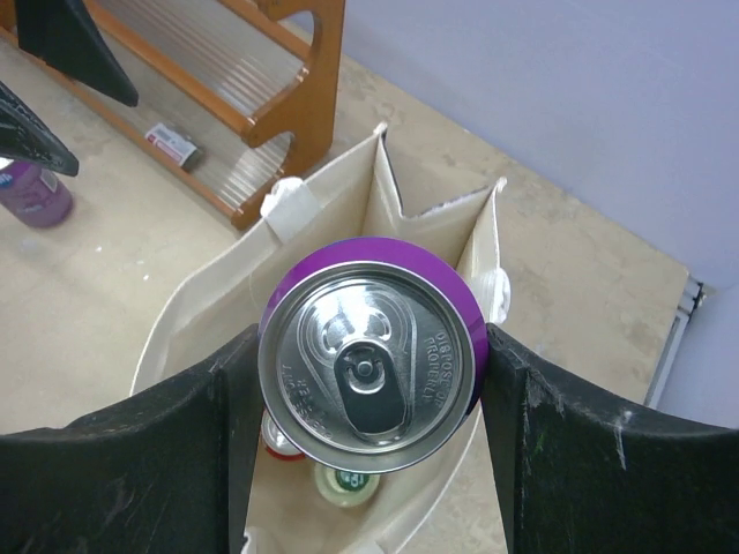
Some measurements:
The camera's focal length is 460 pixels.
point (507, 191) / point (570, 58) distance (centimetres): 19.9
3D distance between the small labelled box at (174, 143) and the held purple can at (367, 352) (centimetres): 59.8
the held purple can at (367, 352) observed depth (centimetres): 11.8
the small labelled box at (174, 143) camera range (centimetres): 60.9
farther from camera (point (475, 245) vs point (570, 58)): point (570, 58)
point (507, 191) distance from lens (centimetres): 69.1
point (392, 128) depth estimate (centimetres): 70.1
